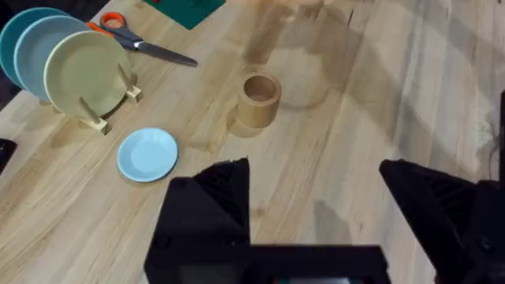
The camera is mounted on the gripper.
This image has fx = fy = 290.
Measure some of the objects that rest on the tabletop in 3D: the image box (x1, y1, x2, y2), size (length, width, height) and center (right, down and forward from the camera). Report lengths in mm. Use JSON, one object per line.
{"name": "wooden cup", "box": [238, 73, 282, 128], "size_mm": [60, 54, 57], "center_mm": [10, -55, 409]}

